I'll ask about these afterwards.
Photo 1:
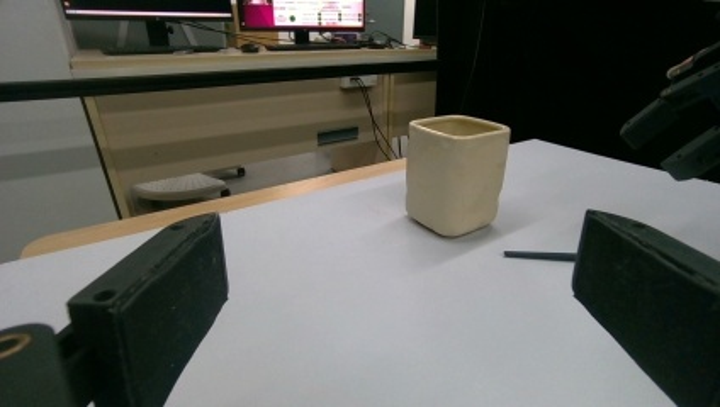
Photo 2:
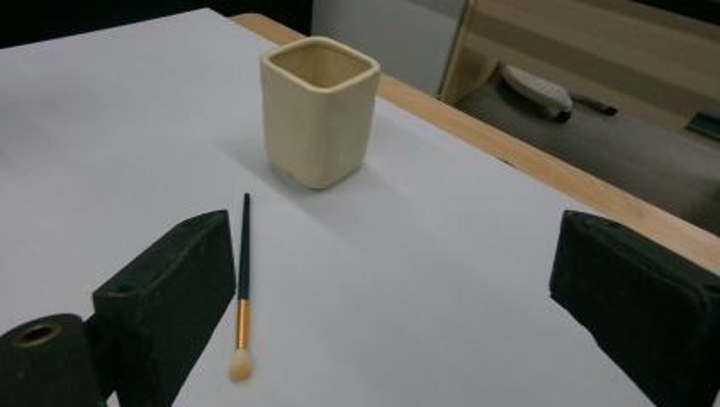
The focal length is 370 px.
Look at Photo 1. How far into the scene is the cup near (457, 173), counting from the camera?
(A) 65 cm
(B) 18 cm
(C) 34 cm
C
